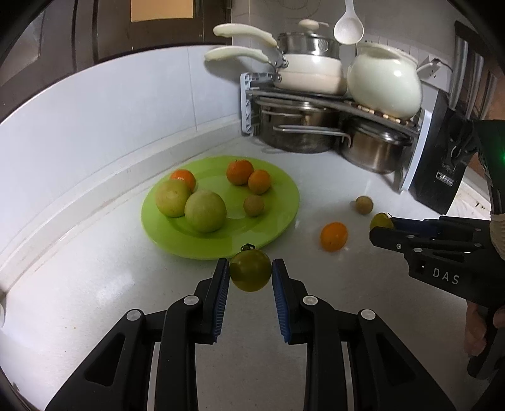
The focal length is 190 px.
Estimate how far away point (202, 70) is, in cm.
32.2
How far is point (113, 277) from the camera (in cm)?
18.4
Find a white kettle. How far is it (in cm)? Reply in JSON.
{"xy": [384, 88], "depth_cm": 20.8}
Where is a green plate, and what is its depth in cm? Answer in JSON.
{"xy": [280, 221], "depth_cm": 22.6}
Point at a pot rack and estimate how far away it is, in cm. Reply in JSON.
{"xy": [331, 104], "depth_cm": 29.0}
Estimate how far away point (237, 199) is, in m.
0.28
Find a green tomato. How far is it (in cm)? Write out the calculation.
Pixel: (250, 273)
Edges: (235, 285), (265, 253)
Apparent span = sqrt((265 - 235)^2 + (285 - 253)^2) = 44 px
True span: about 2.8 cm
Distance = focal length * true span / apparent span = 190 * 2.8 / 44 = 12.1 cm
